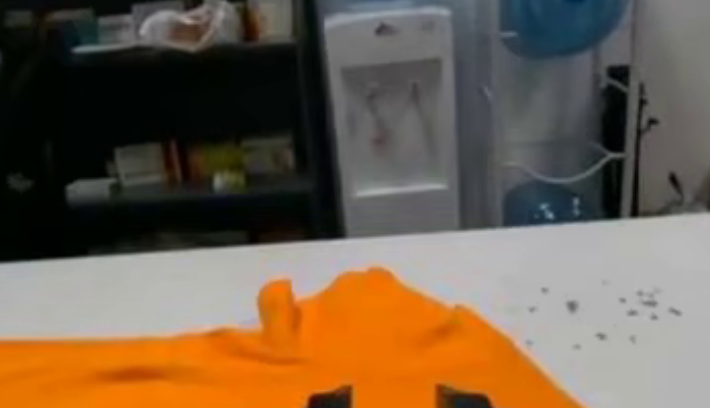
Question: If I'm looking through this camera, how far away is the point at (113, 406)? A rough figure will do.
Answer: 0.4 m.

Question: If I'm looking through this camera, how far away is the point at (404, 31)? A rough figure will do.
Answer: 1.6 m.

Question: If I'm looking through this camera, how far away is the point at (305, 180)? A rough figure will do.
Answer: 1.8 m.

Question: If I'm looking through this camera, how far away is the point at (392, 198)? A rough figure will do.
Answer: 1.7 m.

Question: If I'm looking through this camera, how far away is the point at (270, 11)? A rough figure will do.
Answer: 1.7 m.

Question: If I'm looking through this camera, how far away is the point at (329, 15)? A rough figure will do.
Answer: 1.7 m.

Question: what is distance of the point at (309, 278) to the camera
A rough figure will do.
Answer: Roughly 0.6 m.

